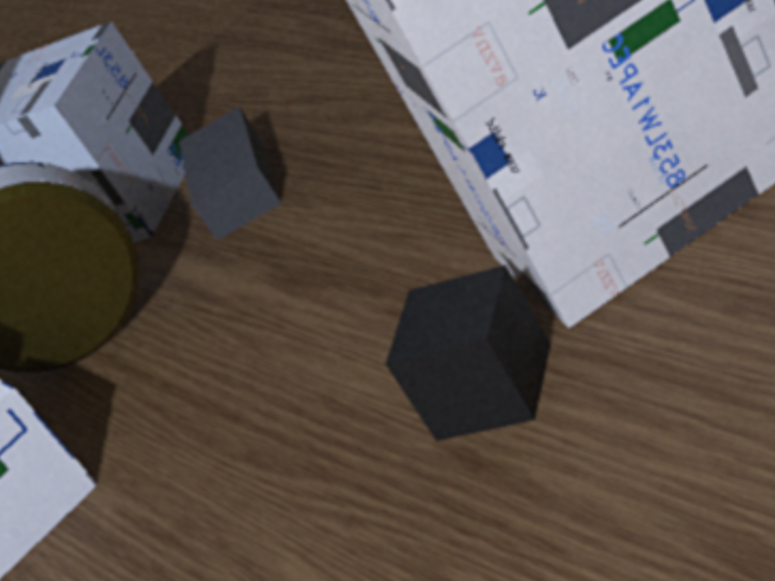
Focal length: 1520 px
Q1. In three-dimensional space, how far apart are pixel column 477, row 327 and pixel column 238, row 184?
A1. Around 0.232 m.

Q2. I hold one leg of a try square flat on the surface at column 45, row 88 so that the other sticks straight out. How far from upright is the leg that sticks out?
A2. Around 0 deg.

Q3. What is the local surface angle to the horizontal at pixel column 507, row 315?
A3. Around 90 deg.

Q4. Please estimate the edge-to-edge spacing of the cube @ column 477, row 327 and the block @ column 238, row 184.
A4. Around 0.186 m.

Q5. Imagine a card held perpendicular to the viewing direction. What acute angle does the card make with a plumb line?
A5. Around 30 deg.

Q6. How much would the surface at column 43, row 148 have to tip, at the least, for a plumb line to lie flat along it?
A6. Around 0 deg.

